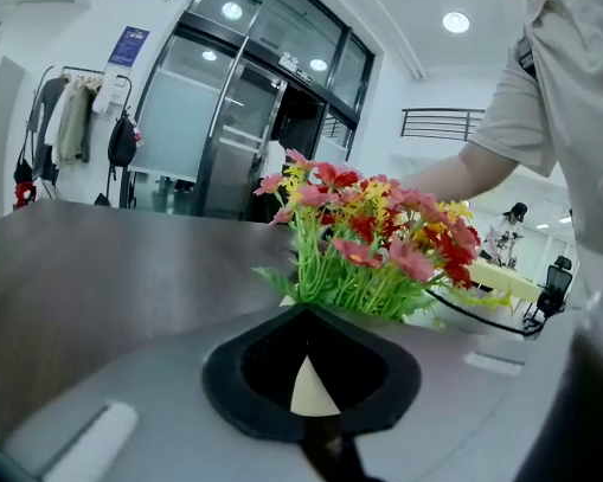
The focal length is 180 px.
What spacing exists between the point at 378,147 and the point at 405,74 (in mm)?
2321

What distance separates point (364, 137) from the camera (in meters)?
2.95

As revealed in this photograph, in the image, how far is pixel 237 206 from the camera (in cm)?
247.9

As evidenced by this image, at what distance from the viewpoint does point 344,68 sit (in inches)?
96.22

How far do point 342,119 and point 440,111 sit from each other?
2315mm

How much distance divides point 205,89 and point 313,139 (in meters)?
1.77

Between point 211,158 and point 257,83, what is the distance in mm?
1216

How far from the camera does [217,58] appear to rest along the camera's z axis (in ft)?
4.71

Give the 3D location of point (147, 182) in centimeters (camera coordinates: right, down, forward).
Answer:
(-186.3, -63.9, 170.7)

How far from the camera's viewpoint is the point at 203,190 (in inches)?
81.65

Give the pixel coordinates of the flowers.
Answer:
(373, 244)

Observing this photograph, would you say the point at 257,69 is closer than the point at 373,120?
Yes

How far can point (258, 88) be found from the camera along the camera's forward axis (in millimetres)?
1882

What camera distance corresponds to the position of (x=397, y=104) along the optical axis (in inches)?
122.39

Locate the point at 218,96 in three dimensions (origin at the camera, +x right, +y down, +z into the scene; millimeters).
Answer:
(-1050, -1747, 1677)

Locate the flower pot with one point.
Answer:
(309, 390)

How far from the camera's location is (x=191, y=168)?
190.5 centimetres
